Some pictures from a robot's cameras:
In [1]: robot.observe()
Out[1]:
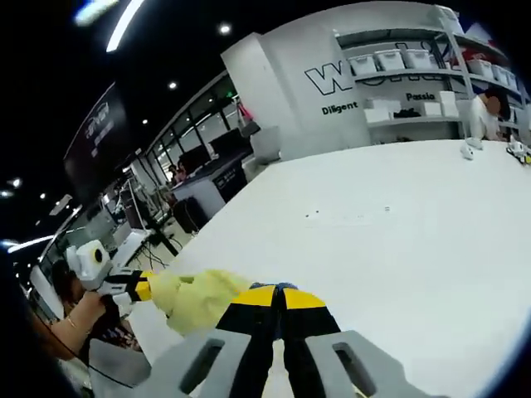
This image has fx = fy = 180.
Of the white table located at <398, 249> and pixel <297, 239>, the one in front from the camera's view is the white table located at <398, 249>.
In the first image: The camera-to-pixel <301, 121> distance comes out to 2.4 m.
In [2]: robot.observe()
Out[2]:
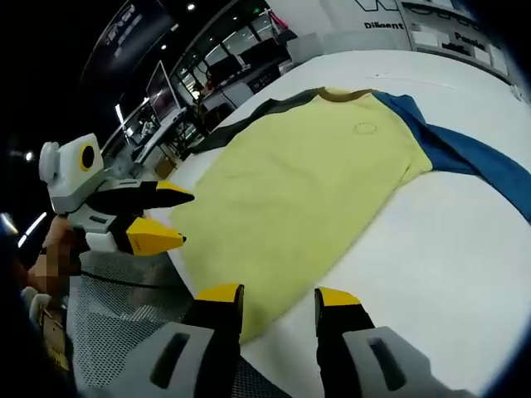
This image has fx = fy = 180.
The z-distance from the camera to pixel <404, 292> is 0.1 m.
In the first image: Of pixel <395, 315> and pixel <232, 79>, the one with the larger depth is pixel <232, 79>.
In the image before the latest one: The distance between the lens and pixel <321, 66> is 1.8 m.
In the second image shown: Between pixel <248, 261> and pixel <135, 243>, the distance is 0.1 m.
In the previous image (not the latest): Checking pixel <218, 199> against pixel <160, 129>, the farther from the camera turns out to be pixel <160, 129>.
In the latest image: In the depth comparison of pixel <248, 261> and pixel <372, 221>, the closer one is pixel <372, 221>.
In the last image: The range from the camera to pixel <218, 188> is 0.3 m.
